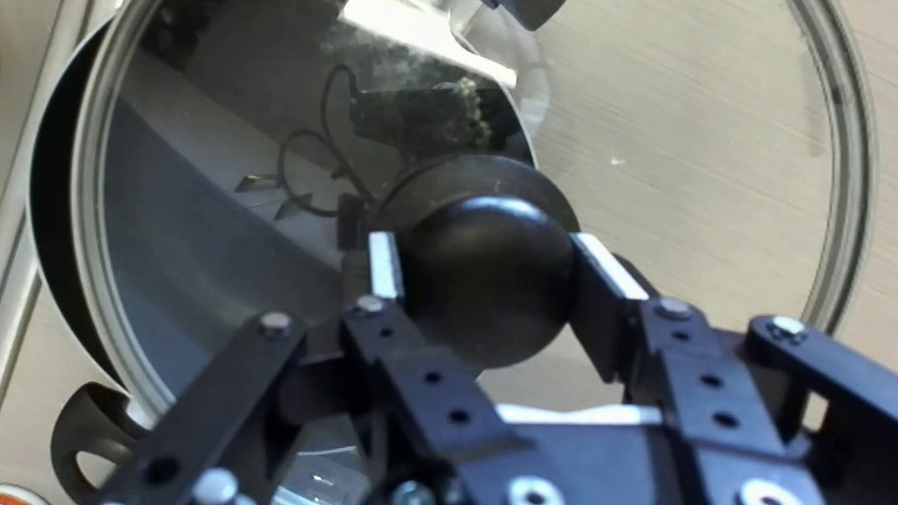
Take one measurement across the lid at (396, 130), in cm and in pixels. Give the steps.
Physical size ≈ 24.7 cm
Opposite edges: (76, 170), (861, 73)
Apparent size = √((861 - 76)² + (170 - 73)²) = 791 px
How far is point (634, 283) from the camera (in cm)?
14.0
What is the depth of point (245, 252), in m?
0.21
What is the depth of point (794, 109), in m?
0.36
